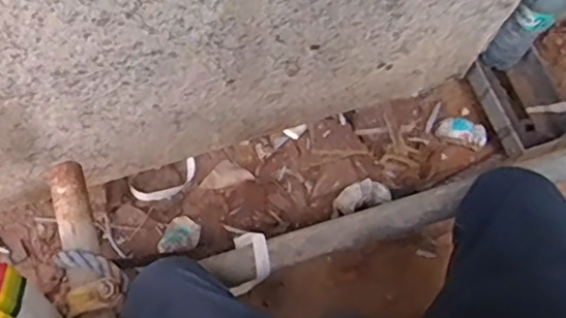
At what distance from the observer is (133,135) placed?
0.991 meters

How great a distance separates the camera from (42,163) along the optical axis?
38.08 inches

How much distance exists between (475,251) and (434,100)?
2.328 feet

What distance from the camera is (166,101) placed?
0.928 meters

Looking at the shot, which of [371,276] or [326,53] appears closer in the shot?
[326,53]

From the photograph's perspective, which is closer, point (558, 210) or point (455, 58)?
point (558, 210)

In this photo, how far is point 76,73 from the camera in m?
0.777

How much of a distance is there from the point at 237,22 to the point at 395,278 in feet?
2.094

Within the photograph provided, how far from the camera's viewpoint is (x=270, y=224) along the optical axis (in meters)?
1.202

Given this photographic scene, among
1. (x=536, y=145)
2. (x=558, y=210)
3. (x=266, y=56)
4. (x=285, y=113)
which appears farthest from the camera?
(x=536, y=145)

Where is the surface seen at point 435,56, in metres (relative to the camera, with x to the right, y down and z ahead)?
(0.267, -0.182, 1.130)

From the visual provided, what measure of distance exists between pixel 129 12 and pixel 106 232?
574 millimetres

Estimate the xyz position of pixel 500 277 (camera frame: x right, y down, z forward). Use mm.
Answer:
(241, 133, 712)

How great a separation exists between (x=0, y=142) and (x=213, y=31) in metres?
0.355

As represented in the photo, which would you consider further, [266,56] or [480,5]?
[480,5]

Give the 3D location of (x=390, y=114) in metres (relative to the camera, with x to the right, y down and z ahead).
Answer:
(0.211, -0.089, 1.252)

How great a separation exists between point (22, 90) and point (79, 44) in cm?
10.7

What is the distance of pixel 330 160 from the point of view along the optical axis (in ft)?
4.066

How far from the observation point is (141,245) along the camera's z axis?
1169 millimetres

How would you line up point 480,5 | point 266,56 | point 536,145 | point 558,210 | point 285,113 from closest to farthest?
point 558,210 < point 266,56 < point 480,5 < point 285,113 < point 536,145

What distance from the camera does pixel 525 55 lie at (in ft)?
4.405

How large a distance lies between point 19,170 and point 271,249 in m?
0.438

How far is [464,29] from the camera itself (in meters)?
1.075
